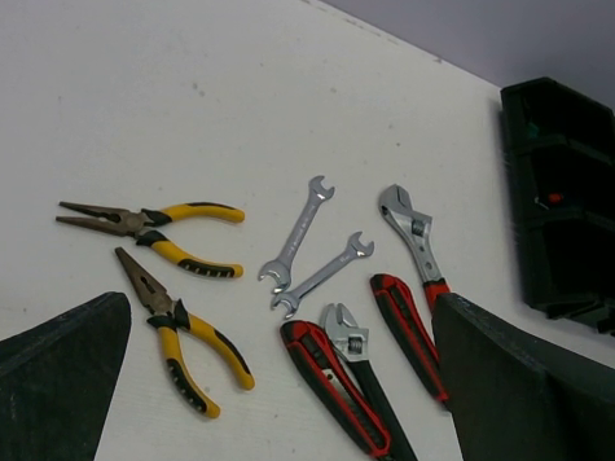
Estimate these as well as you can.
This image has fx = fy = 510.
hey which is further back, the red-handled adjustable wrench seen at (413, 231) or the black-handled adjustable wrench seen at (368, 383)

The red-handled adjustable wrench.

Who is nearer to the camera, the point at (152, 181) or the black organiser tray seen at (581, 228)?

The point at (152, 181).

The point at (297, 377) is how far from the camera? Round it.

About 45 cm.

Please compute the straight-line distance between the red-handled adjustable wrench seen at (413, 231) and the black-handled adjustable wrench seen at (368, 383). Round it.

About 19 cm.

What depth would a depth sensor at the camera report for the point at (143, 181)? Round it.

About 47 cm.

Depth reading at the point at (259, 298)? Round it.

About 47 cm.

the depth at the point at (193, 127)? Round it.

About 52 cm.

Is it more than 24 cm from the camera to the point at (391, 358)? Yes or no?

Yes.

